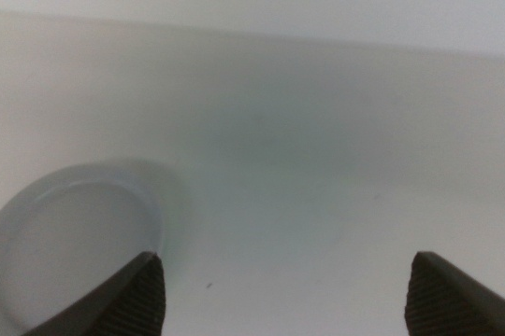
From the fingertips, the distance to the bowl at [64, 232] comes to 398 millimetres.
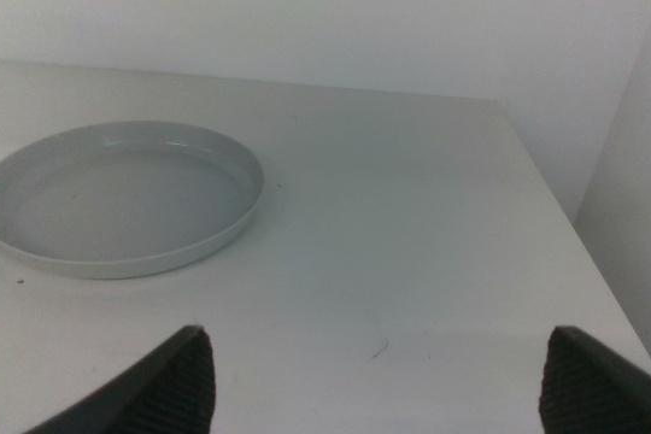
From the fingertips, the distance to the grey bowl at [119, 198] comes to 334 millimetres.
